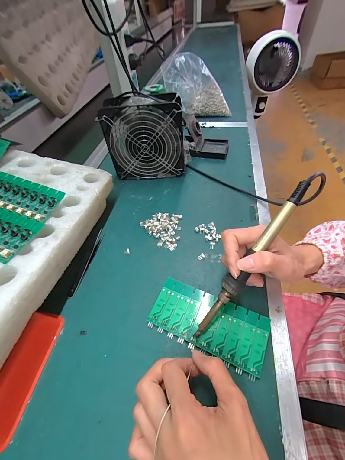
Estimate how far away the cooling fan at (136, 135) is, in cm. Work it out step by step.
Opposite edges: (97, 120), (182, 120)
Physical span ≈ 17.5 cm
Span in the image = 182 - 97 = 85 px
Focal length ≈ 210 px
Depth = focal length · physical span / span in the image = 210 · 17.5 / 85 = 43.2 cm
